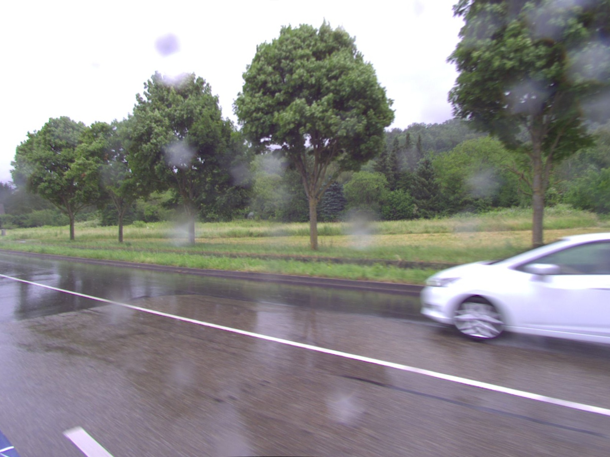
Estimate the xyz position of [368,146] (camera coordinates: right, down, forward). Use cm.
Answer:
(283, -357, 1730)

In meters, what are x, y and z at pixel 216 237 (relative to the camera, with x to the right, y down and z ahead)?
(-9.16, 0.92, 38.78)

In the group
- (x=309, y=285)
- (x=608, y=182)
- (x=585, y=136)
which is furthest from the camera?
(x=608, y=182)

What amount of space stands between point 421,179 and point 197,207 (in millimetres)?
49857

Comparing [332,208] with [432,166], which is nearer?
[432,166]

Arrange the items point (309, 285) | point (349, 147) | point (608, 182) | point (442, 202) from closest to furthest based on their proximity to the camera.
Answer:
point (309, 285) → point (349, 147) → point (608, 182) → point (442, 202)

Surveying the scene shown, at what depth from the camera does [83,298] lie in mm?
33689

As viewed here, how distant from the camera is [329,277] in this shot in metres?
11.2

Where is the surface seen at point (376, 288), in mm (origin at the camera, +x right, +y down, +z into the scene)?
(1890, 1556, 10296)

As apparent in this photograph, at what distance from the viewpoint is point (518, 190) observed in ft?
205

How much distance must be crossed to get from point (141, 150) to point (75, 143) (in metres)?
16.6

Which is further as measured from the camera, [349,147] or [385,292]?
[349,147]

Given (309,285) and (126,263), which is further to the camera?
(126,263)

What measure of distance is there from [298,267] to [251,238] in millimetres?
22101

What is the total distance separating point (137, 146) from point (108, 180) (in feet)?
28.4

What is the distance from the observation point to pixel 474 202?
6279cm

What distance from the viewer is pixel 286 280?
11.7 m

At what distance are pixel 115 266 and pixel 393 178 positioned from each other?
198 feet

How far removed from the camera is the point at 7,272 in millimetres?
13448

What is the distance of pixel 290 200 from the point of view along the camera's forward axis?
2907 inches

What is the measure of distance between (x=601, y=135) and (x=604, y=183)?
47140 mm

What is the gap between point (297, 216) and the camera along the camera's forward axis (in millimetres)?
76560

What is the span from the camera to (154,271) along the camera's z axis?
15.3 metres
